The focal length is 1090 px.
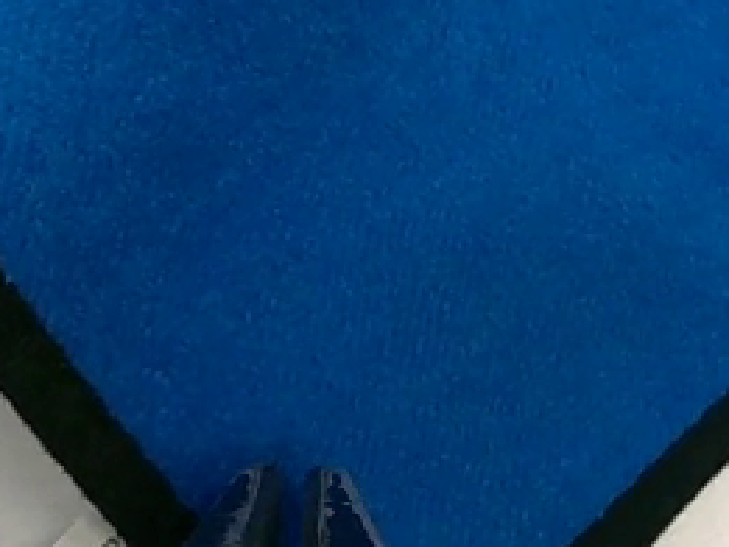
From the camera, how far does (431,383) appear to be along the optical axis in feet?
0.54

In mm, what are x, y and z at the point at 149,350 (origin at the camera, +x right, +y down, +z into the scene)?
(-30, 11, 153)

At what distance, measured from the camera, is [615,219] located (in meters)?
0.18

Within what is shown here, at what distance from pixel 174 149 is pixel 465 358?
0.05m

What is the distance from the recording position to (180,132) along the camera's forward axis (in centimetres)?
15.5

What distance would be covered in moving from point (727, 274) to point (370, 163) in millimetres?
65

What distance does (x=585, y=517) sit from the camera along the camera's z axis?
0.17 m

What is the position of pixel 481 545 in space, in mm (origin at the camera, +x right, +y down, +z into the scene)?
(18, 42, 167)

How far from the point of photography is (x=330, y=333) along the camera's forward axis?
0.16 meters

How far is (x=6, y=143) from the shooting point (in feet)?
0.48

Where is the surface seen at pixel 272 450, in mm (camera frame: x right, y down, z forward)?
(-13, 26, 158)

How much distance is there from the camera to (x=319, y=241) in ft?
0.53

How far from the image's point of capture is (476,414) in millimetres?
168

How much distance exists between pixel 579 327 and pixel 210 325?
0.06 m

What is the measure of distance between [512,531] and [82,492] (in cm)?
6.6

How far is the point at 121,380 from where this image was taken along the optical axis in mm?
151

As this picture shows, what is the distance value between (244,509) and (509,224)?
0.07 metres

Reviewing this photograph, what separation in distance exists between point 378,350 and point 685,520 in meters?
0.06
